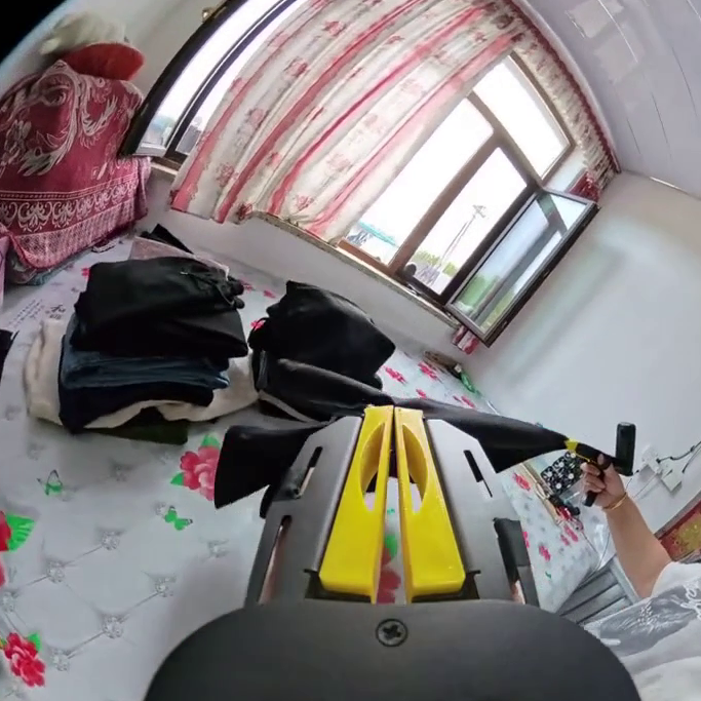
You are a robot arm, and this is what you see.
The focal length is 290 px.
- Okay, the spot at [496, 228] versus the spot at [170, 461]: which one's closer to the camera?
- The spot at [170, 461]
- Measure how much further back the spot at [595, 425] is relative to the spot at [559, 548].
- ~0.57m
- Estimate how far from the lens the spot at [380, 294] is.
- ~2.17m
